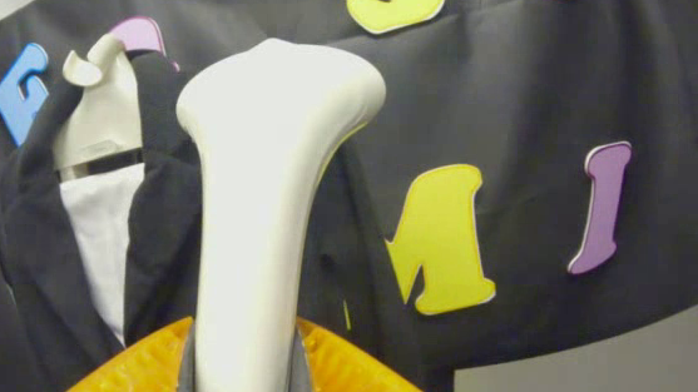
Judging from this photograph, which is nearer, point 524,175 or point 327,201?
point 327,201

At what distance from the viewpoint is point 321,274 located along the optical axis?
0.998 ft

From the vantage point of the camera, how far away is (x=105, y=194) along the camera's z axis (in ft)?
1.02

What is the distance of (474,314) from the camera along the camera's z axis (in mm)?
730

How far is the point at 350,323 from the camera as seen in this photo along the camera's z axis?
314 mm

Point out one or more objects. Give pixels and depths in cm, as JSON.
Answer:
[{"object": "dark jacket", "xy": [49, 229], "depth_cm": 31.4}, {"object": "white garment steamer", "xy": [256, 254], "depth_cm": 12.2}, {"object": "pale dummy", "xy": [103, 112], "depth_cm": 32.1}]

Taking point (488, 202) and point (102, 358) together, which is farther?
point (488, 202)

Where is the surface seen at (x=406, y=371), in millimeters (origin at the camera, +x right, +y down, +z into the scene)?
(60, 177, 324)

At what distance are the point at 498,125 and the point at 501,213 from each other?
176 mm

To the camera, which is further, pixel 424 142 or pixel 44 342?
pixel 424 142

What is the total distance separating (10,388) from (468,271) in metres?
1.17

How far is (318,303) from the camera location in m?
0.30

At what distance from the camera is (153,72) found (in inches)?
12.42

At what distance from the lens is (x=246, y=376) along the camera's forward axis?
0.355 feet

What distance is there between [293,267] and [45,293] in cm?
33.1

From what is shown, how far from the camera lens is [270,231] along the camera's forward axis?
0.412 ft

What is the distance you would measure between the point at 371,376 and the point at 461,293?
0.67 meters

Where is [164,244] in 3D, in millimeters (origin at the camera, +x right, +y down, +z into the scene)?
(-140, 46, 288)
